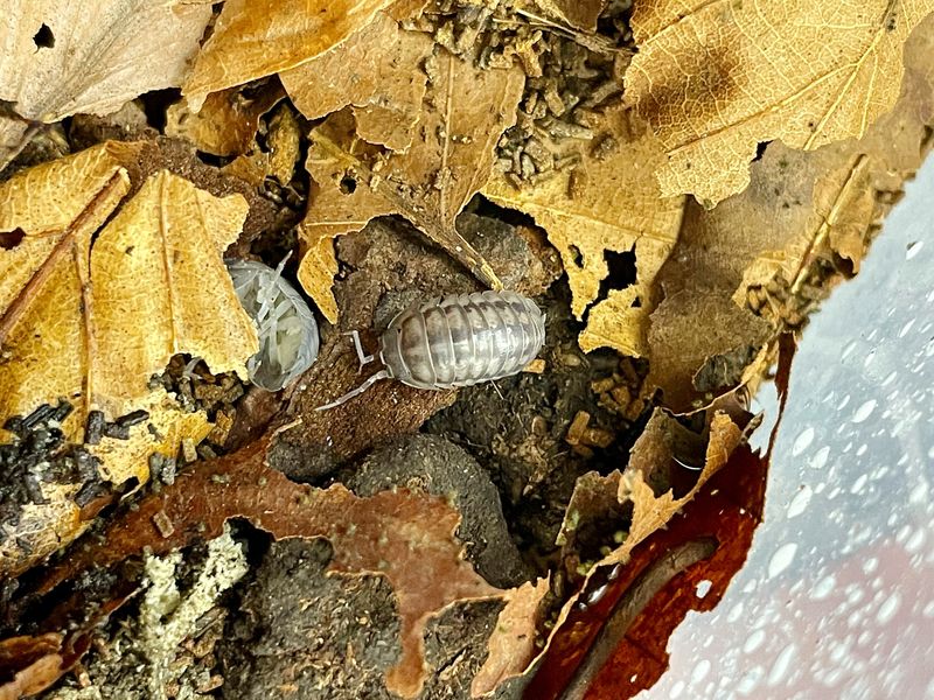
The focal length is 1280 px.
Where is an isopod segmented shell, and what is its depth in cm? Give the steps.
Position in the image: (455, 341)
Edge pixels: (318, 408), (544, 320)
Size in the image = √((544 - 318)² + (408 - 320)²) = 243 px
Real size ≈ 1.9 cm
Depth = focal length · real size / size in the image = 1280 · 1.9 / 243 = 10.0 cm
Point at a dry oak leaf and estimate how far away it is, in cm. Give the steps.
Position in the image: (411, 172)
Edge pixels: (299, 267), (523, 74)
Size in the image = √((523 - 299)² + (267 - 74)²) = 296 px
Real size ≈ 2.2 cm
Depth = focal length · real size / size in the image = 1280 · 2.2 / 296 = 9.5 cm
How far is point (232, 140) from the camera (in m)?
0.095
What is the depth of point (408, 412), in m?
0.101
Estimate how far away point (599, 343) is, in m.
0.103
